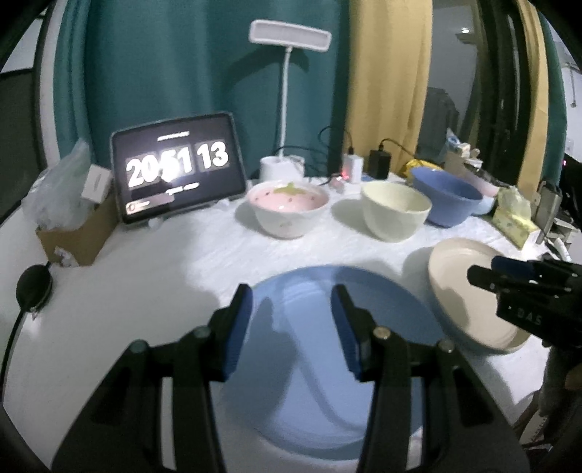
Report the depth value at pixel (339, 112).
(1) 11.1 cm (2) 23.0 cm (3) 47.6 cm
3

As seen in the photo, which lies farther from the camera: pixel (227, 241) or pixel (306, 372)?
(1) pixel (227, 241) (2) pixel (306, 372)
1

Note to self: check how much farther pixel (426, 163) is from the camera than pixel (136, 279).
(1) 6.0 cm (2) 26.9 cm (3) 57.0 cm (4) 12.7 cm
2

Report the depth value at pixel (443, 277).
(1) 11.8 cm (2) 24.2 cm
2

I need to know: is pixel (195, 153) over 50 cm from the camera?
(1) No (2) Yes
1

